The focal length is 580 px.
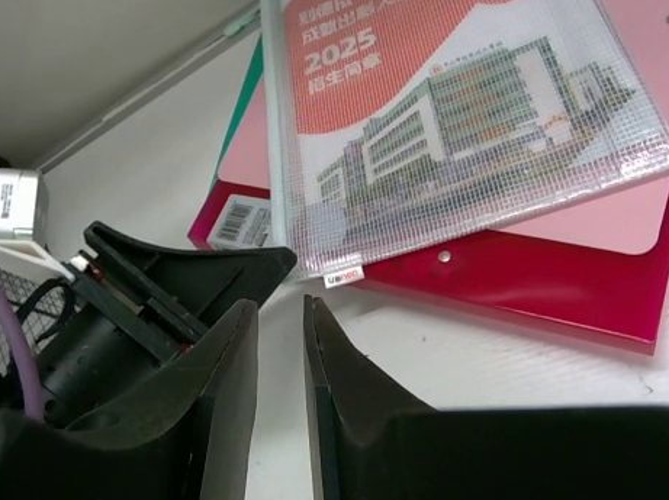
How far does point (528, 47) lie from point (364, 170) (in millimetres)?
127

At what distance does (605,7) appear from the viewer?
0.35 meters

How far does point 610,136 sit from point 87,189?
0.49 m

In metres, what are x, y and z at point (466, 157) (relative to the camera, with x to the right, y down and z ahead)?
(0.079, -0.056, 0.350)

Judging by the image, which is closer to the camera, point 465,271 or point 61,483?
point 61,483

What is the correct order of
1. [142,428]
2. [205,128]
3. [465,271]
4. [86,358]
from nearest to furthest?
[142,428]
[86,358]
[465,271]
[205,128]

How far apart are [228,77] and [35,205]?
27.0cm

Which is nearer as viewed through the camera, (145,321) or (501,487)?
(501,487)

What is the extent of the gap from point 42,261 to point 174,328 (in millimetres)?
77

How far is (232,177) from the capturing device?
443 mm

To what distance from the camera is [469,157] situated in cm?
34.8

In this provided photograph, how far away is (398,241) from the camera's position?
13.68 inches

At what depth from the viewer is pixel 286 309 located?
1.381 feet

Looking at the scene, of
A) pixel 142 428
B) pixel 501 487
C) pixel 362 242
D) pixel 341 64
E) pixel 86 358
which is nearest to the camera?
pixel 501 487

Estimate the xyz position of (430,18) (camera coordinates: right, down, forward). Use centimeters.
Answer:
(6.8, -16.5, 40.7)

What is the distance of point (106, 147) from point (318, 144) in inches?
11.54

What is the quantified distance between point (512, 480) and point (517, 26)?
0.39m

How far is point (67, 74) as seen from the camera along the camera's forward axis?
1.892ft

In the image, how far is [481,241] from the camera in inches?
12.97

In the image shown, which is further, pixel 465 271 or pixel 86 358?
pixel 465 271

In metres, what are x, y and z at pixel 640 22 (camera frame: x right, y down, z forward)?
(0.176, -0.131, 0.335)

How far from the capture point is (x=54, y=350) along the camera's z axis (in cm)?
28.2

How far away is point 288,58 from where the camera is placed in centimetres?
45.8
